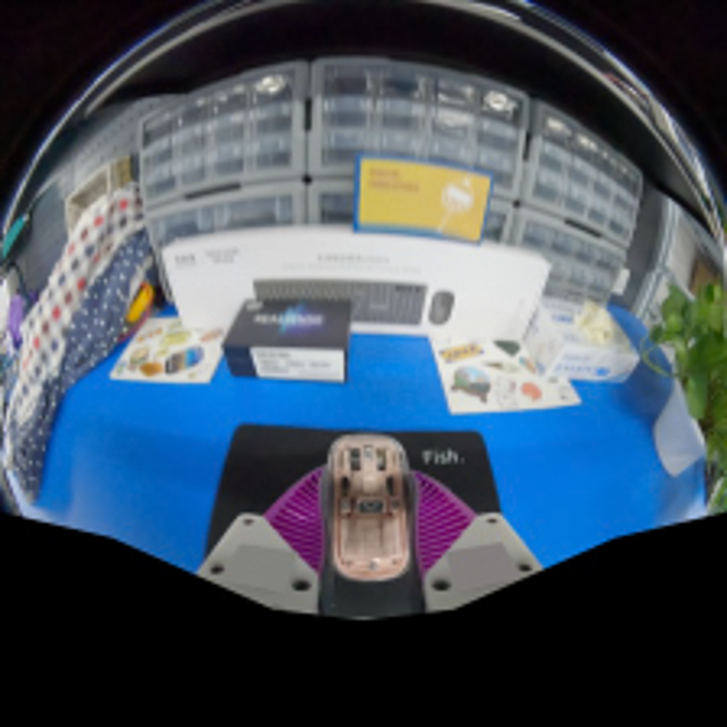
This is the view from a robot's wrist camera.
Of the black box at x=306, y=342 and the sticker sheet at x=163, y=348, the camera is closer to the black box.
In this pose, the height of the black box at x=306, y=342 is 2.2 in.
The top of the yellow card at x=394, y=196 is 9.0 in above the tabletop.
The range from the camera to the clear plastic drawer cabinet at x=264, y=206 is 12.9 in.
